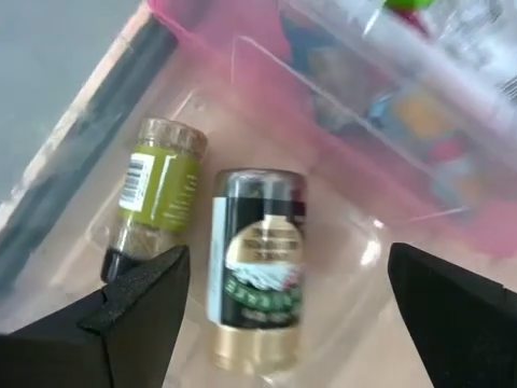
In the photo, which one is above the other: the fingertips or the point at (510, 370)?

the fingertips

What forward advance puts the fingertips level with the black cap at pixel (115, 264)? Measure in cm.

8.5 cm

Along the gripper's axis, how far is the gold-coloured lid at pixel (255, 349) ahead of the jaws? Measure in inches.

2.0 in

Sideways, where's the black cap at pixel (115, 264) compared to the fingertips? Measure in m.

0.096 m to the left

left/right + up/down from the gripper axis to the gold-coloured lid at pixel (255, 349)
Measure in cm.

1.2 cm to the left; 8.6 cm down

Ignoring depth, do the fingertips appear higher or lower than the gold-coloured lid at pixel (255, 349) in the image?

higher

